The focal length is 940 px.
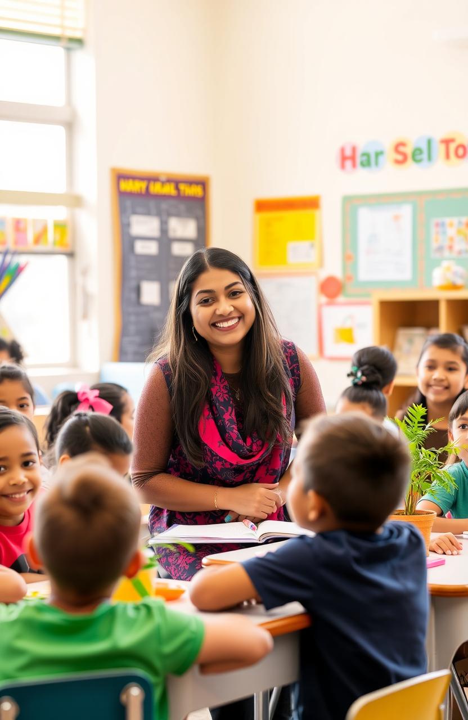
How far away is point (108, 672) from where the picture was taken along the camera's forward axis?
120 cm

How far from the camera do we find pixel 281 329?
20.5 feet

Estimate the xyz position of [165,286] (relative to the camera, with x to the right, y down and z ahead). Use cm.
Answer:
(-46, -50, 632)

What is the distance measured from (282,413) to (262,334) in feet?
0.69

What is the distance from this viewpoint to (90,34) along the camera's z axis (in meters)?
5.94

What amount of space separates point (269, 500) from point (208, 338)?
440mm

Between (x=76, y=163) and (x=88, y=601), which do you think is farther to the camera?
(x=76, y=163)

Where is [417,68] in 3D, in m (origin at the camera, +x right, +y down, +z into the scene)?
(1.08, -1.72, 5.53)

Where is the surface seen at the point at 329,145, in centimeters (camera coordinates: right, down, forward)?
(61, -136, 595)

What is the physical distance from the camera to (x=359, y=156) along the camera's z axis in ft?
19.1

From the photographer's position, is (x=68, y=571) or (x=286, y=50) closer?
(x=68, y=571)

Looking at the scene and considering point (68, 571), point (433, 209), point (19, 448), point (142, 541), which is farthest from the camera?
point (433, 209)

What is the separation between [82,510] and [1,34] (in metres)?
5.12

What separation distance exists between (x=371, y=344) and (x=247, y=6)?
8.05ft

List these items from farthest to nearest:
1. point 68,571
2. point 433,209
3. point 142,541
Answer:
point 433,209, point 142,541, point 68,571

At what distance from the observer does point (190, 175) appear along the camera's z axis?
6395 mm

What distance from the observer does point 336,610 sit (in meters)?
1.50

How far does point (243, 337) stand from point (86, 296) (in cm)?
383

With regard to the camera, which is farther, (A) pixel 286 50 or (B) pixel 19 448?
(A) pixel 286 50

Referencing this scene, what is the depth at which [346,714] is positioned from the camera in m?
1.53

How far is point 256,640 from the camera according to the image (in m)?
1.41

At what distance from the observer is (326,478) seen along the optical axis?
150 centimetres

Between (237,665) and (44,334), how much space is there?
15.9ft
